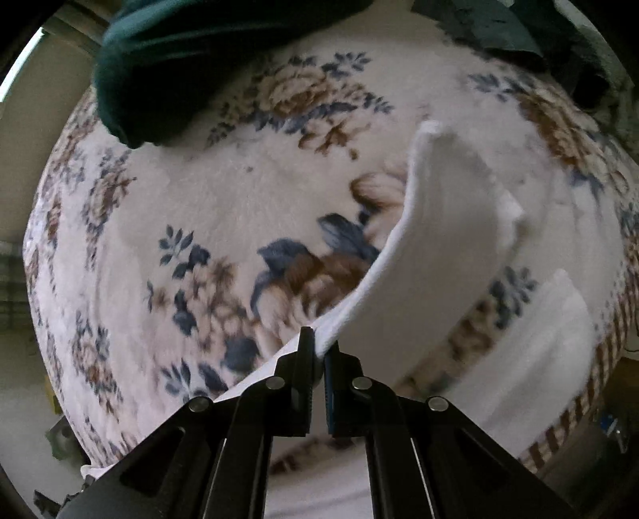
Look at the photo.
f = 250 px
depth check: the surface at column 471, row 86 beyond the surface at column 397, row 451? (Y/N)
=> Y
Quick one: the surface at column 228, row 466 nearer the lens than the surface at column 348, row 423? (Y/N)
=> Y
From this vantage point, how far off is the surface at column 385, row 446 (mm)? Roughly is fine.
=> 49 millimeters.
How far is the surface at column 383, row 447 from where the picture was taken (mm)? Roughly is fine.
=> I'd say 48 millimeters.
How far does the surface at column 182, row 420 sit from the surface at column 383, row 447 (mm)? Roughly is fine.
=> About 56 millimeters.
